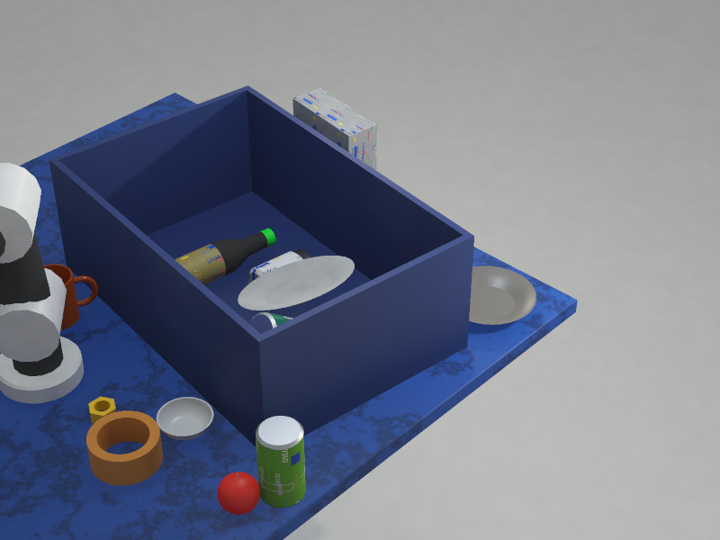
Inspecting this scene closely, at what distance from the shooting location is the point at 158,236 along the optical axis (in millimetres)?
2378

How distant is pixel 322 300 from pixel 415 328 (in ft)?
0.85

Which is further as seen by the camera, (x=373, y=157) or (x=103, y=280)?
(x=373, y=157)

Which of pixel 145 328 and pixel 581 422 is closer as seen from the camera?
pixel 145 328

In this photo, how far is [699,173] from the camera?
4.12 m

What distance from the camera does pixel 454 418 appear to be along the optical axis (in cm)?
323.3

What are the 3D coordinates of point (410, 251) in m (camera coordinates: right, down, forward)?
(0.082, -0.030, 2.140)

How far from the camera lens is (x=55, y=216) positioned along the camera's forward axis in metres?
2.43

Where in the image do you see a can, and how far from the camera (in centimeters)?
(281, 461), 179.6 centimeters

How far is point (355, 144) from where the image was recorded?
7.550 feet

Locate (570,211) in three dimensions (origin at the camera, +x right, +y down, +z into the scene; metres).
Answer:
(0.630, -0.177, 3.956)

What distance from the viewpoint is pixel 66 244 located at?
226.9 centimetres

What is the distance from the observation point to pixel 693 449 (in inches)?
123.98

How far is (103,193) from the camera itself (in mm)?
2272

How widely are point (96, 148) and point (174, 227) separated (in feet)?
0.81

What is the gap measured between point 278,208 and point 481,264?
0.40 metres

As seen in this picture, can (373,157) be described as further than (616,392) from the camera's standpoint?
No

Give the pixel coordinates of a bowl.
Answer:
[184,418]

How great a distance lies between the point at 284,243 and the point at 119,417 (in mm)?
546
